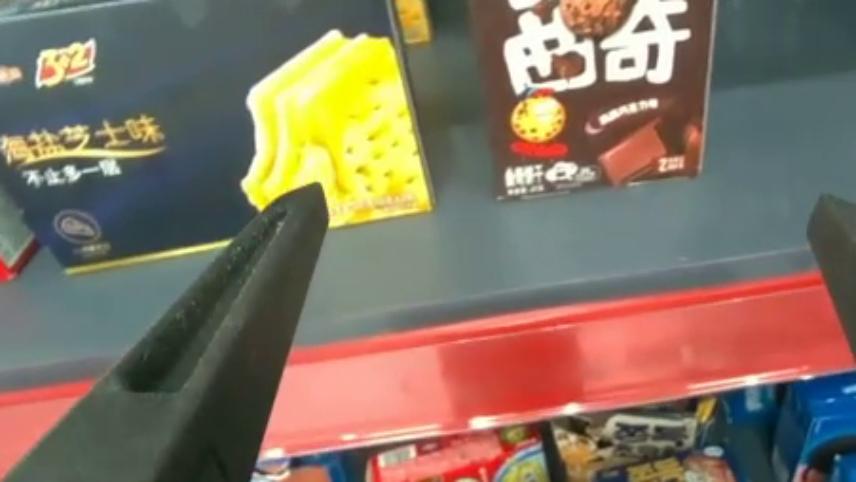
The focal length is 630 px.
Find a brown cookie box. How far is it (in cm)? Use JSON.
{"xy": [596, 38], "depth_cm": 23.5}
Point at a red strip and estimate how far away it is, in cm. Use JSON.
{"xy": [574, 363], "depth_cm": 23.4}
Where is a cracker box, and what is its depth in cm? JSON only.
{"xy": [177, 107], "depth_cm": 23.4}
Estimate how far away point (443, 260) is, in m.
0.25
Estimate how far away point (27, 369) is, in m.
0.23
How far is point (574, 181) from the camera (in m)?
0.28
